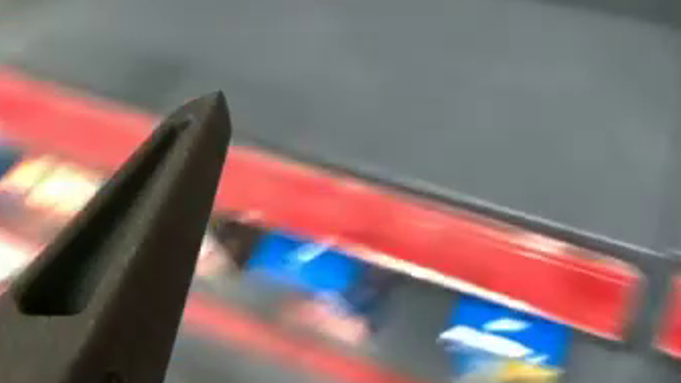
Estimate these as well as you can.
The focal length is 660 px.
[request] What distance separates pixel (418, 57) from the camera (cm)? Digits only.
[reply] 35.8
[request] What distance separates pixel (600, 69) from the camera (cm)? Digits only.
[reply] 32.9
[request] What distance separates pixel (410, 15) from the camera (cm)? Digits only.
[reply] 37.4
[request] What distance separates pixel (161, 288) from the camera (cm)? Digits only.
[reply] 10.0
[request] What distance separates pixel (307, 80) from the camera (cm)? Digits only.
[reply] 36.6
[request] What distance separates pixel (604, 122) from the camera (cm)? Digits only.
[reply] 31.4
